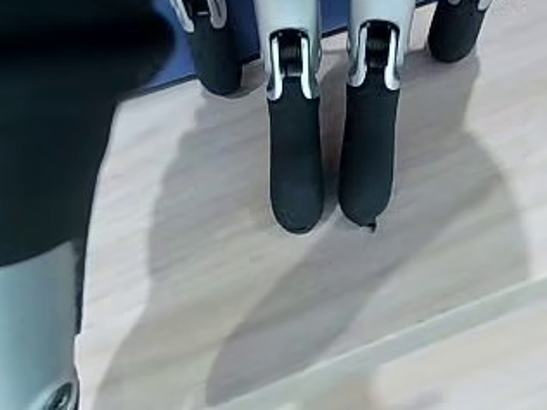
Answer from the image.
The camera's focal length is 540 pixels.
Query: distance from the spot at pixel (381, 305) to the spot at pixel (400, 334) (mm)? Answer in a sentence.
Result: I get 9 millimeters.
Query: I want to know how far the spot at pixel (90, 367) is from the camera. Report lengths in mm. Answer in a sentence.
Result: I'd say 163 millimeters.
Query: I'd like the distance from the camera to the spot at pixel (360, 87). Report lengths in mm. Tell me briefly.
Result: 142 millimeters.
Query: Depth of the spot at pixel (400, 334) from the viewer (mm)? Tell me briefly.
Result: Roughly 153 millimeters from the viewpoint.
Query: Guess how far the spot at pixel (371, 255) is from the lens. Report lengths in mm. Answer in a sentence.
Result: It's roughly 162 millimeters from the lens.
